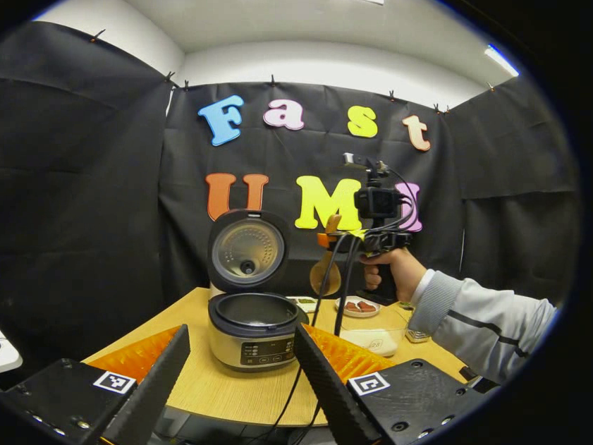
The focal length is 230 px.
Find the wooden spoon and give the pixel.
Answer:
(326,274)

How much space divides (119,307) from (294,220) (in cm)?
97.5

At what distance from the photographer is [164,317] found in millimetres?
574

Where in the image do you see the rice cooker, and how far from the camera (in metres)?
(252, 327), 0.388 metres

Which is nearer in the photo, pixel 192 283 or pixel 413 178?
pixel 192 283

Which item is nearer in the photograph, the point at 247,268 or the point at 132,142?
the point at 247,268

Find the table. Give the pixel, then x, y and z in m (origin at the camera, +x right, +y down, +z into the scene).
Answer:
(224, 391), at (-0.119, 0.377, 0.305)

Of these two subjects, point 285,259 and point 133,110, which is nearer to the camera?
point 285,259

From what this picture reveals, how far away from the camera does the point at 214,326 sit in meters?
0.384

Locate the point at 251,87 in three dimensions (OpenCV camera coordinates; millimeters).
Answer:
(-221, -926, 1107)

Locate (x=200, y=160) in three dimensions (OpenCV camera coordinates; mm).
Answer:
(-490, -379, 1060)

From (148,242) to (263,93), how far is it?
114.0 cm

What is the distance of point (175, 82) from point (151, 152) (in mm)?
659

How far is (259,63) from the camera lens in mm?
1232

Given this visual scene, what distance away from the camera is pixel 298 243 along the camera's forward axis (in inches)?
43.17

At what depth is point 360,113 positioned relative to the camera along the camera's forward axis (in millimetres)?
1172

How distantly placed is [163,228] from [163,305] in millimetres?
484

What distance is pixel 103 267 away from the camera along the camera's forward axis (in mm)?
652

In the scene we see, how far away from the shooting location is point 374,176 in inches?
14.85

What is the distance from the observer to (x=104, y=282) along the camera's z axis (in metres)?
0.648
